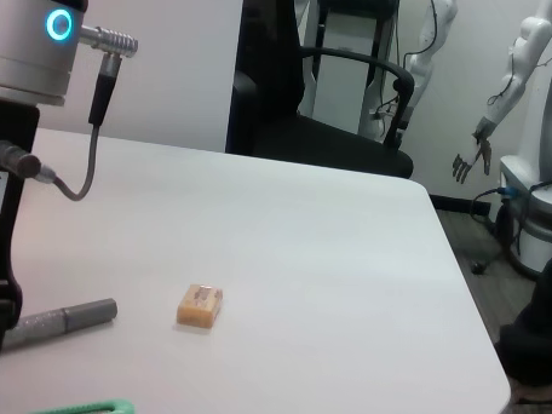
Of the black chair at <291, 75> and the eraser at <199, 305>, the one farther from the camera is the black chair.
